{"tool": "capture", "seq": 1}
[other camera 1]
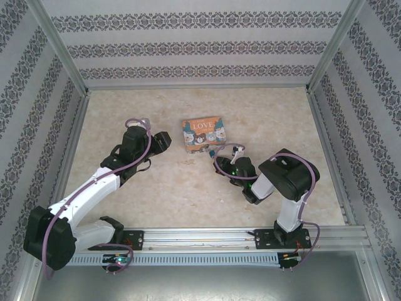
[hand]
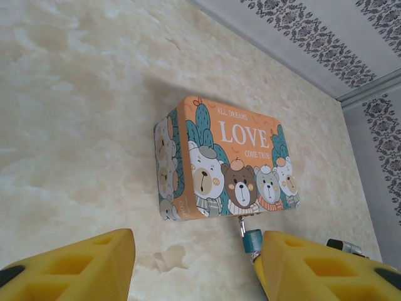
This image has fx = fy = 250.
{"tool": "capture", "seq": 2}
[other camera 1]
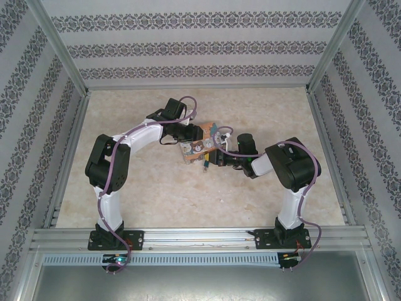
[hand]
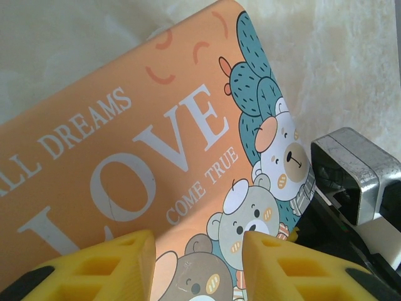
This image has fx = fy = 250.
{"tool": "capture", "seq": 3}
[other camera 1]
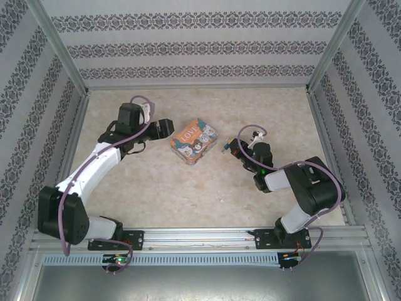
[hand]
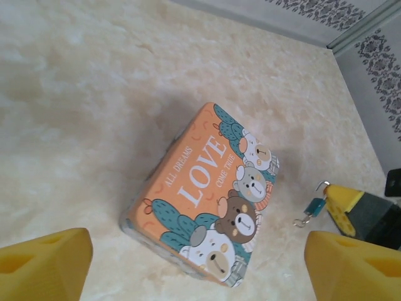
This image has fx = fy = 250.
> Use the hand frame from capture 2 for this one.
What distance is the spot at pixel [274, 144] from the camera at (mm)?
133
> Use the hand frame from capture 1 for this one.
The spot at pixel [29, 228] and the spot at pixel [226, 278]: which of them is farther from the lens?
spot at pixel [226, 278]
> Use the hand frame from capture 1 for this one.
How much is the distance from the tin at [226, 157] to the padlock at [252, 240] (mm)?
116
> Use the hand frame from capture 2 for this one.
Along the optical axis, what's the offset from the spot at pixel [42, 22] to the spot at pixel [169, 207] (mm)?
-34
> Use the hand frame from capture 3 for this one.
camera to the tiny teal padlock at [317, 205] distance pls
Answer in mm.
318
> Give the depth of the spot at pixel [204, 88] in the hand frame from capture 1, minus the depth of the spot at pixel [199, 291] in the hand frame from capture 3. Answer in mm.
105
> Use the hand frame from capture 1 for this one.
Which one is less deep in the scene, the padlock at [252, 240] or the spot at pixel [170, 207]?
spot at pixel [170, 207]
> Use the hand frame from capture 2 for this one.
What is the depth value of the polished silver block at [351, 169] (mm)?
121
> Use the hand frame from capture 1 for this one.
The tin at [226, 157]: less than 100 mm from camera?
No.
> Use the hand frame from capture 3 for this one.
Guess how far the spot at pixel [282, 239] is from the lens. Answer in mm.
383
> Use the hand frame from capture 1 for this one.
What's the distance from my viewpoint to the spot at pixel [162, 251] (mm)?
270
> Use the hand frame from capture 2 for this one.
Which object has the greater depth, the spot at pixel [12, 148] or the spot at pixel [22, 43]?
spot at pixel [22, 43]
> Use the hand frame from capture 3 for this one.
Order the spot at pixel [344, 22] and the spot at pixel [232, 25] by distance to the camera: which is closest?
spot at pixel [232, 25]
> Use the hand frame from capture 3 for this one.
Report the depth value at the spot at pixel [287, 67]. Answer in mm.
561
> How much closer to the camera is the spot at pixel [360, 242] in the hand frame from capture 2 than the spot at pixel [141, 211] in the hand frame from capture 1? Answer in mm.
116
